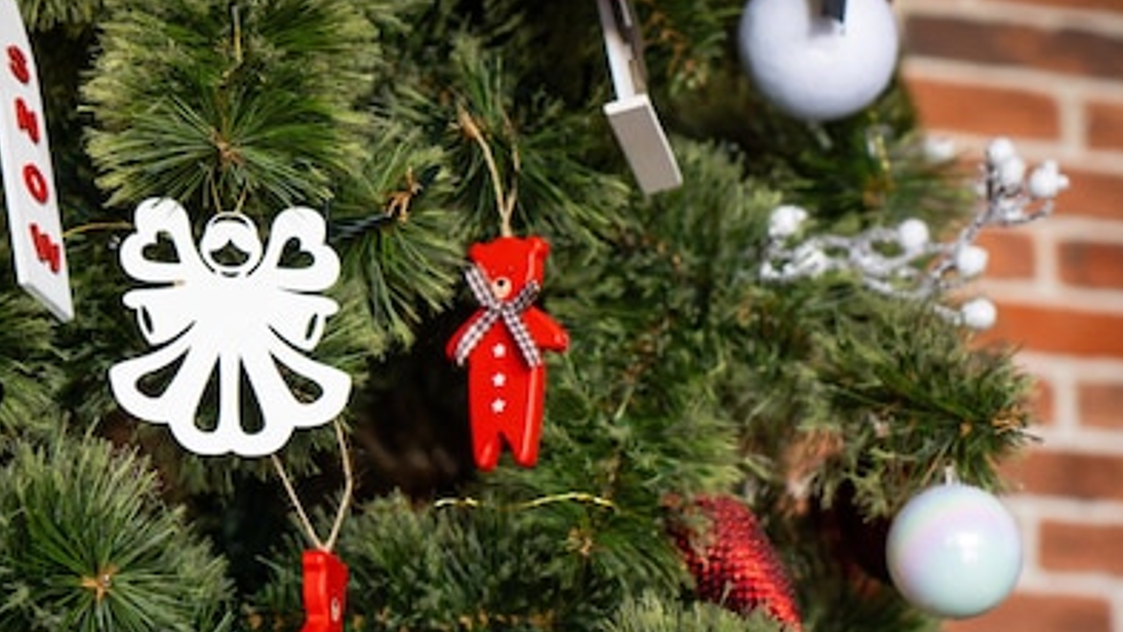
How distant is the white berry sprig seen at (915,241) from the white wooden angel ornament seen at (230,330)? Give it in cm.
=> Roughly 29.7 cm.
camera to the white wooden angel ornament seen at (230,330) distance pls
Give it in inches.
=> Roughly 40.1 in.
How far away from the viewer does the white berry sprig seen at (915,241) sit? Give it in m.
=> Roughly 1.155 m.
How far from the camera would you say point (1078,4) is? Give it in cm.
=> Roughly 166.5 cm.
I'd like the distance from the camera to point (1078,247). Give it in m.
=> Roughly 1.642 m.
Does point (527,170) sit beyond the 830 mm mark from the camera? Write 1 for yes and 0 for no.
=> 1
